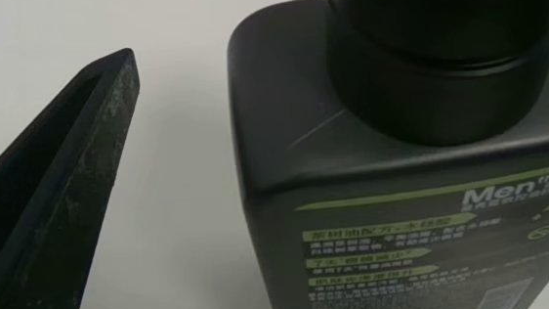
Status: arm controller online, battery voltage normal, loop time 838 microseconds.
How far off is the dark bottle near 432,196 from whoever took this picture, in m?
0.09 meters.
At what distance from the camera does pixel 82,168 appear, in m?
Its depth is about 0.10 meters.
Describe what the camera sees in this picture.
A black bottle with green and white printing stands on a plain, pale surface, filling much of the right side. A dark, pointed gripper finger reaches in from the left. The bottle's top runs out of the frame.
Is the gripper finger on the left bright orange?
No, the gripper finger on the left is black.
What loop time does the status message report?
The reported loop time is 838 microseconds.
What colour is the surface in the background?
Off-white or light grey
